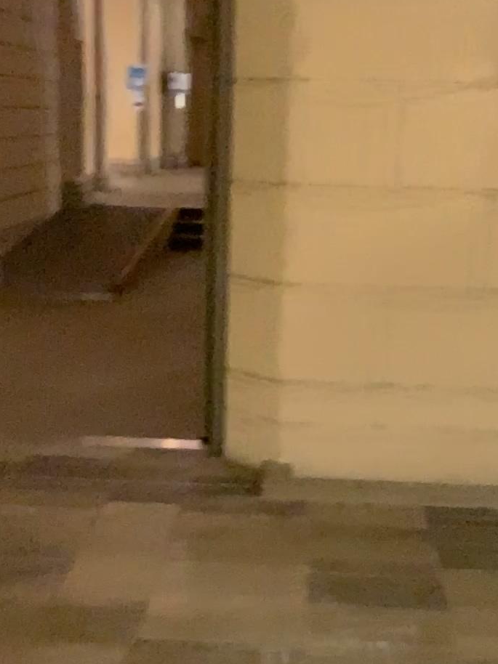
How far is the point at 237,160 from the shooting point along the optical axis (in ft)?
16.0

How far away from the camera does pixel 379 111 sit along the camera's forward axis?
4676 mm

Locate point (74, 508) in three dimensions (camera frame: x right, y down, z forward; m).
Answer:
(-0.67, 0.67, 4.41)

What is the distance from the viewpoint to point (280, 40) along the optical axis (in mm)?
4689

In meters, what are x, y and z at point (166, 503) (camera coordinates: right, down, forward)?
(-0.32, 0.66, 4.49)

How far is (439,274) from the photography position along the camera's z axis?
4773 mm

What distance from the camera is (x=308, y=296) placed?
4.83 metres

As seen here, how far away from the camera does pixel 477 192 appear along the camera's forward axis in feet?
15.5

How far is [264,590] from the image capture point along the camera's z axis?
3710mm

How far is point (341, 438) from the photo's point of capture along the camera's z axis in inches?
193

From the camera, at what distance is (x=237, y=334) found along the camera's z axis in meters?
4.95
